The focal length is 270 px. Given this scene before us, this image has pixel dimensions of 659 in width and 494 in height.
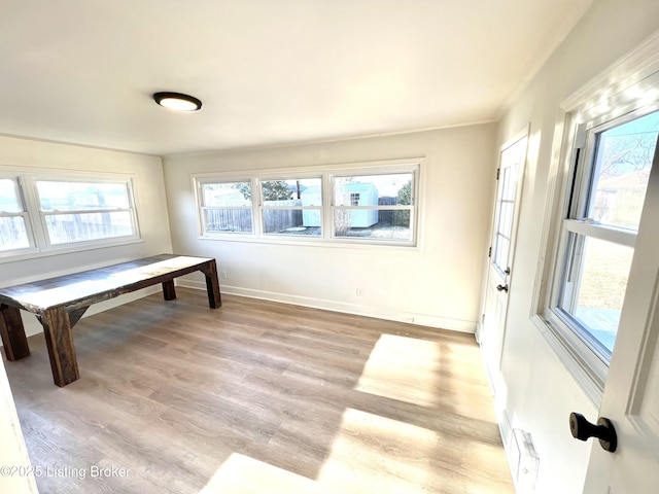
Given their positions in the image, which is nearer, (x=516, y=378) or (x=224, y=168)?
(x=516, y=378)

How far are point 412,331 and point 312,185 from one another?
7.48ft

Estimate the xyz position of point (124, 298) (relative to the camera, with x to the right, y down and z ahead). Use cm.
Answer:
(-320, 81, 416)

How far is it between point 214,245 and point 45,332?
2.41 meters

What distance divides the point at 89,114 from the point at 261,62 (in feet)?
6.25

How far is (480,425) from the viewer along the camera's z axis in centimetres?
188

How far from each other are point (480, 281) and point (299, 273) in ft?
7.70

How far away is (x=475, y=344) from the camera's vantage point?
9.53 ft

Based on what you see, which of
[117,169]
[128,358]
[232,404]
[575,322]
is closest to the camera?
[575,322]

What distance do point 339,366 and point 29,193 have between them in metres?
4.12

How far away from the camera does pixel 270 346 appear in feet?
9.63

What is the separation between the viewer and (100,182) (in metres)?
3.88

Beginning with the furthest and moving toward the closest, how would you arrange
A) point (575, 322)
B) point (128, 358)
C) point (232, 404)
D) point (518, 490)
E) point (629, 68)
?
1. point (128, 358)
2. point (232, 404)
3. point (518, 490)
4. point (575, 322)
5. point (629, 68)

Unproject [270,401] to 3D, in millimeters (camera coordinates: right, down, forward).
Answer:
(-473, 1238, 2135)

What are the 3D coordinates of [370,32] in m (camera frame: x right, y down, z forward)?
(0.19, -1.00, 1.24)

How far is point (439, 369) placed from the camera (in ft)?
8.16

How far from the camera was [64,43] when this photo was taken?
129cm

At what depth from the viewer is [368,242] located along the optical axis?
3500 millimetres

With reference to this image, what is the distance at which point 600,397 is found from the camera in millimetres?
848

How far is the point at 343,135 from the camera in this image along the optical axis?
319cm

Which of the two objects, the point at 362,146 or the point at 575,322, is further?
the point at 362,146

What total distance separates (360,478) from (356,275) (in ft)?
7.42

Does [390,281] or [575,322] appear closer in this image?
[575,322]
